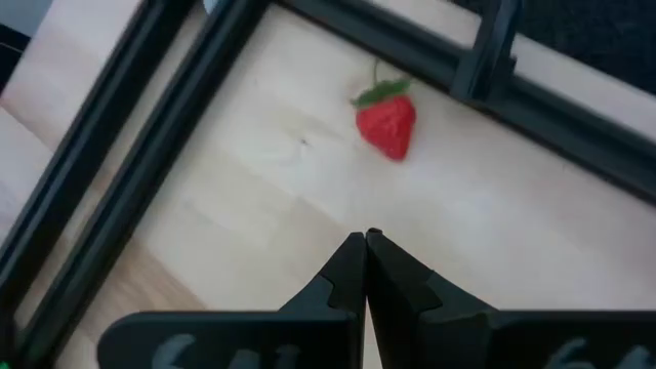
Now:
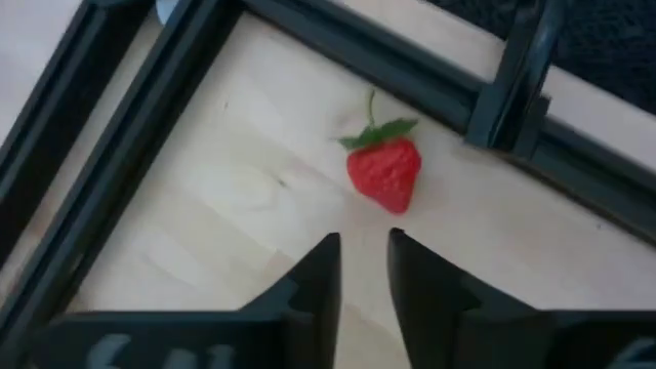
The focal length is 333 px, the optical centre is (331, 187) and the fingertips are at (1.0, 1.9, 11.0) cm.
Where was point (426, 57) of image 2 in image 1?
[418, 31]
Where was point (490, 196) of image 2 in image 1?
[473, 144]
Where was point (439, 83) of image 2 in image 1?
[428, 51]
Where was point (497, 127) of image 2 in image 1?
[473, 83]
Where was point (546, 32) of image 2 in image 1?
[507, 5]
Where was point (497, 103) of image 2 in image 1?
[473, 63]
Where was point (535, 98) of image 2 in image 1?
[501, 58]
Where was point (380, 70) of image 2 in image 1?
[382, 43]
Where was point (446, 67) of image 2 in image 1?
[434, 38]
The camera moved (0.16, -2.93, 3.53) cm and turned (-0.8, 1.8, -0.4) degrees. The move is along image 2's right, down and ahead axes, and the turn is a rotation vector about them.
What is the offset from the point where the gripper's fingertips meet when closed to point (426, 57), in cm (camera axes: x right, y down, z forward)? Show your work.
Same point in image 1: (418, 31)
Lens distortion: small
Without the rotation = (418, 31) rotated by (0.8, -1.8, 0.4) degrees = (409, 27)
Shift in y = 27 - 57 = -30 px
Pixels from centre = 27 - 187 = -160 px
Depth = (focal length · move down - pixels from centre · move ahead) / shift = (333 · (-2.93) - (-160) · 3.53) / (-30) = (-975.69 - (-564.8)) / (-30) = -410.89 / (-30) = 13.7 cm
Right of the camera = (x - centre x) · depth / focal length = (426 - 331) · 13.7 / 333 = 3.9 cm
Down from the camera = (y - centre y) · depth / focal length = (57 - 187) · 13.7 / 333 = -5.3 cm
From the fingertips = (right, down, depth) - fingertips = (3.9, -5.3, 13.7) - (1.0, 1.9, 11.0) = (2.9, -7.2, 2.7) cm
Between the fingers? no
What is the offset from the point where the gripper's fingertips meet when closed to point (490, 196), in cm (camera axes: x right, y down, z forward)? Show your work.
Same point in image 1: (473, 144)
Lens distortion: small
Without the rotation = (473, 144) rotated by (0.8, -1.8, 0.4) degrees = (461, 141)
Shift in y = 141 - 196 = -55 px
Pixels from centre = 141 - 187 = -46 px
Depth = (focal length · move down - pixels from centre · move ahead) / shift = (333 · (-2.93) - (-46) · 3.53) / (-55) = (-975.69 - (-162.38)) / (-55) = -813.31 / (-55) = 14.8 cm
Right of the camera = (x - centre x) · depth / focal length = (490 - 331) · 14.8 / 333 = 7.1 cm
Down from the camera = (y - centre y) · depth / focal length = (196 - 187) · 14.8 / 333 = 0.4 cm
From the fingertips = (right, down, depth) - fingertips = (7.1, 0.4, 14.8) - (1.0, 1.9, 11.0) = (6.1, -1.5, 3.8) cm
Between the fingers? no
